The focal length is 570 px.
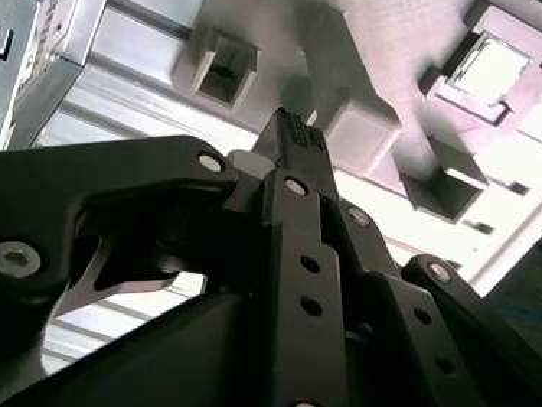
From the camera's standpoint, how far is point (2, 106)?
0.186 m

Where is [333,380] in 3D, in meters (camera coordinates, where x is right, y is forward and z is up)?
(0.008, 0.075, -0.023)

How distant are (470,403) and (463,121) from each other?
326 mm

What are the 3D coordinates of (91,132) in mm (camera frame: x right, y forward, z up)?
(-123, 384, 49)

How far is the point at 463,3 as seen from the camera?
0.336 meters

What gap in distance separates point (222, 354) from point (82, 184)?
36 millimetres

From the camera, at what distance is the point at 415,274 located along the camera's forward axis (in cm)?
12.2

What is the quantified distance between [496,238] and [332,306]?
15.51 inches

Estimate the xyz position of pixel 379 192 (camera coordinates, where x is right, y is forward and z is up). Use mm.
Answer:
(79, 420, 8)

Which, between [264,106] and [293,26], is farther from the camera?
[264,106]

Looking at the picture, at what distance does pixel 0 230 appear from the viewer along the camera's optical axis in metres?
0.076

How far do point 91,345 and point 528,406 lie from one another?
0.462 meters

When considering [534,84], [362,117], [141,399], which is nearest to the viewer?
[141,399]

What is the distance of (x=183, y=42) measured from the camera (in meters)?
0.350

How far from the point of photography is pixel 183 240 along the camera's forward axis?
0.375 feet

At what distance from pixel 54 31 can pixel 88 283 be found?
9.26 inches

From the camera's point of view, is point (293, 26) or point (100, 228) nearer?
point (100, 228)

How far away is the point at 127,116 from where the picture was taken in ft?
1.241

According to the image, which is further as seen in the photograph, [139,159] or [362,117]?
[362,117]

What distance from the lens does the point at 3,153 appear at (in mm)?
89

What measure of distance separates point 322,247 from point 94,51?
29.4 cm

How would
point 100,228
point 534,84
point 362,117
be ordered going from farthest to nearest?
point 534,84 > point 362,117 > point 100,228

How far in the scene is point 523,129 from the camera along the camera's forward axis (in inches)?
15.46
